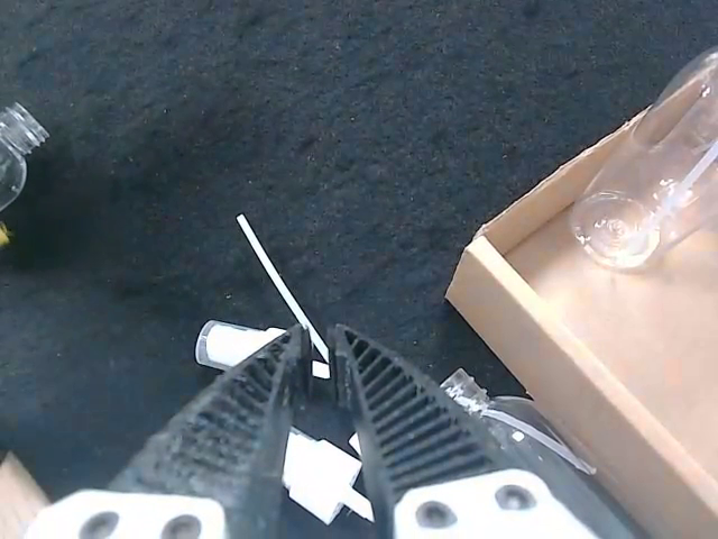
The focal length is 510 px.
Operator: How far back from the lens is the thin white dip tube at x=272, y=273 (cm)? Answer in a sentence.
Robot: Looking through the camera, the thin white dip tube at x=272, y=273 is about 21.4 cm away.
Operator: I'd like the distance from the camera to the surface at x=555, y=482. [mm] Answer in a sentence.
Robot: The z-distance from the camera to the surface at x=555, y=482 is 171 mm.
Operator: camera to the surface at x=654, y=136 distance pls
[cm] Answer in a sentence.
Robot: Along the camera's viewing axis, the surface at x=654, y=136 is 16.6 cm out.
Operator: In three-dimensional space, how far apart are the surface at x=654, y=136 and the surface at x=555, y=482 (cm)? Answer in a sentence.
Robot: Going straight from the surface at x=654, y=136 to the surface at x=555, y=482 covers 11.8 cm.
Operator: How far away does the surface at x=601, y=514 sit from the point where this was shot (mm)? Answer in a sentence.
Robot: From the viewpoint of this photo, the surface at x=601, y=514 is 169 mm away.
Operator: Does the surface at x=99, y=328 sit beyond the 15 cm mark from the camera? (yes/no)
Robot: yes
